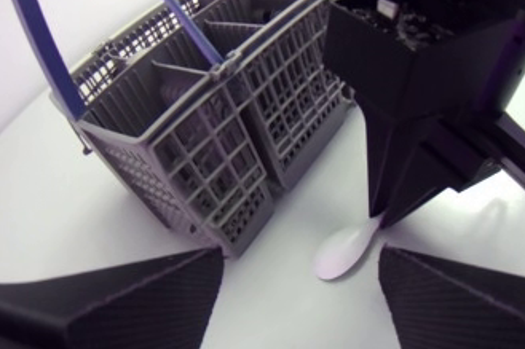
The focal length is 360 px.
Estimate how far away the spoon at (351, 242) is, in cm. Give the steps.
True span ≈ 5.5 cm
Edge pixels: (317, 276), (378, 216)
Span in the image = √((378 − 317)² + (276 − 216)²) = 86 px
Depth = focal length × true span ÷ span in the image = 360 × 5.5 ÷ 86 = 23.0 cm
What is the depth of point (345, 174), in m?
0.261
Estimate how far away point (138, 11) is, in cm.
66.7
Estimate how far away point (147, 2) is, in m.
0.675
